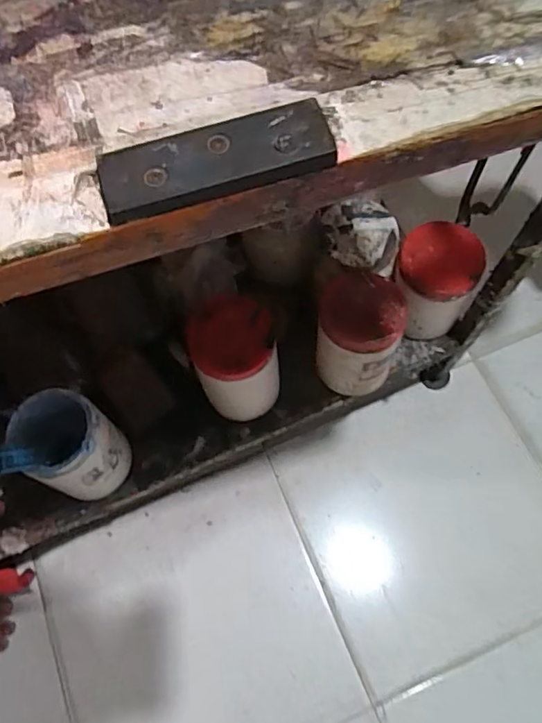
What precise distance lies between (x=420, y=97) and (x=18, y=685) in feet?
3.008

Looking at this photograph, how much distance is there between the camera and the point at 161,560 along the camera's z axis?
32.59 inches

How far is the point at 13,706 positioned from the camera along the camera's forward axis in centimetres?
77.2

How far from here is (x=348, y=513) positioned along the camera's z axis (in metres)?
0.854

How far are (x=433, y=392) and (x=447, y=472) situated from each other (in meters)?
0.138

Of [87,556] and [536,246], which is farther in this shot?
[87,556]

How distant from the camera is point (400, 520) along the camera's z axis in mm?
846

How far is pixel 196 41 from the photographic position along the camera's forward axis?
199 millimetres

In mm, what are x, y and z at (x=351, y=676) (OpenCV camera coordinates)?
(114, 448, 762)

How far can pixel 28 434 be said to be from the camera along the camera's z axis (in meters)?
0.605

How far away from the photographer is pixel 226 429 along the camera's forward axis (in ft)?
2.358

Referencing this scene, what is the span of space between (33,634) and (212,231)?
829 millimetres

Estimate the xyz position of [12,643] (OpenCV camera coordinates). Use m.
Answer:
(-0.383, 0.418, 0.793)

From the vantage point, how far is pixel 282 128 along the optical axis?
6.89 inches

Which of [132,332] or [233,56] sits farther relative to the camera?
[132,332]

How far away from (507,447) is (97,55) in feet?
2.863

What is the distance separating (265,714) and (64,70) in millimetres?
822

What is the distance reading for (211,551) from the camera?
32.84 inches

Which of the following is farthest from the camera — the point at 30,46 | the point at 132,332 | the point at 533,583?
the point at 533,583

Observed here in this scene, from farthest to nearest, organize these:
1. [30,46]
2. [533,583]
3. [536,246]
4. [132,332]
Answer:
[533,583], [132,332], [536,246], [30,46]

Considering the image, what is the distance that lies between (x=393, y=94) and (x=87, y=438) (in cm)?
49.7

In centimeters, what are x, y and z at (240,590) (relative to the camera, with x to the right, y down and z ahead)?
(-4.6, 34.9, 81.4)
